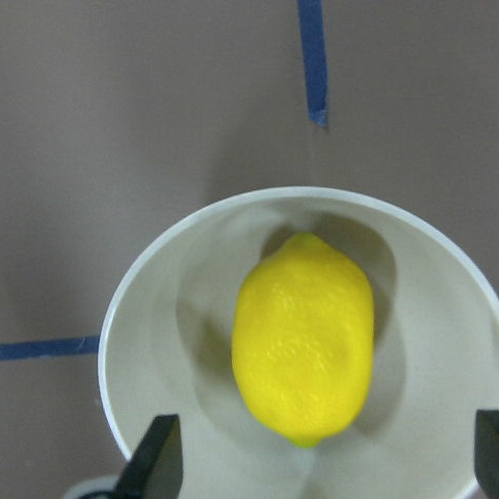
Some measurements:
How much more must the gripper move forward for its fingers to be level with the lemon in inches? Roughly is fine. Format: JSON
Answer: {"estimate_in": 1}
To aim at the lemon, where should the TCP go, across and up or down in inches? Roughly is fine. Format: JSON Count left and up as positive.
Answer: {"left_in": 0, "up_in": 1}
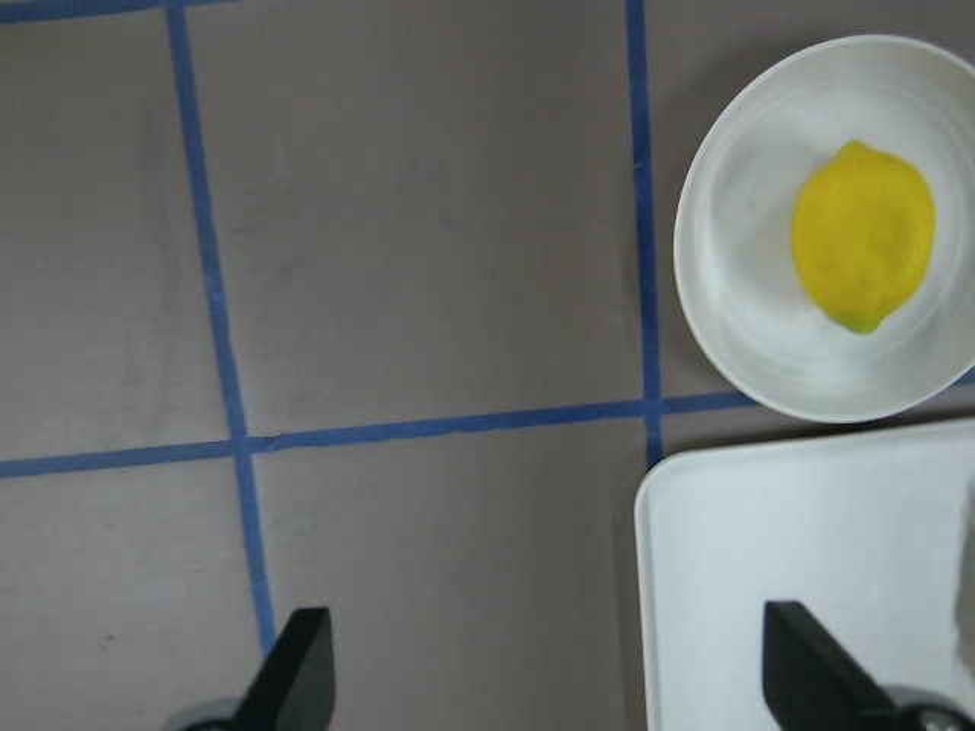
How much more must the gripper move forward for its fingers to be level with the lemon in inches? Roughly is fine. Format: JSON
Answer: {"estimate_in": 7}
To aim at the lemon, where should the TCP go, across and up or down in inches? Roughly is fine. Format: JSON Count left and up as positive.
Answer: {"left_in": -6, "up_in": 4}
